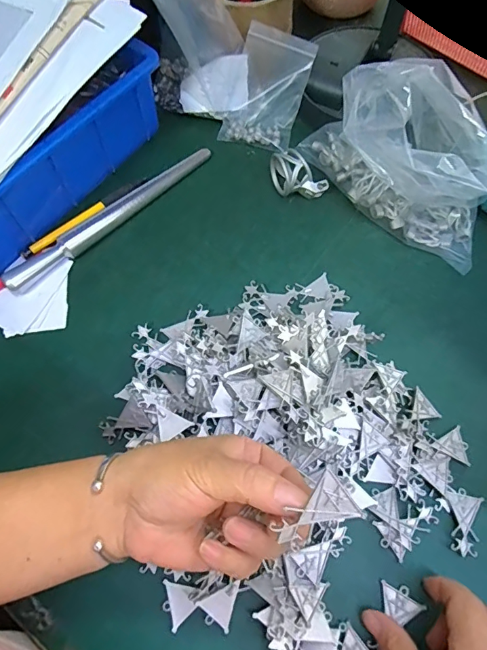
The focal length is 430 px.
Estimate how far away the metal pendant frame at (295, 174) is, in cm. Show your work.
Opposite edges: (271, 181), (328, 181)
True size ≈ 5.6 cm
Size in pixels = 328 − 271 = 57 px
Depth = focal length × true size / size in pixels = 430 × 5.6 / 57 = 42.2 cm
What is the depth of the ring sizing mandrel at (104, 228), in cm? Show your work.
Opposite edges: (0, 289), (209, 150)
True size ≈ 24.3 cm
Size in pixels = √((209 − 0)² + (289 − 150)²) = 251 px
Depth = focal length × true size / size in pixels = 430 × 24.3 / 251 = 41.6 cm
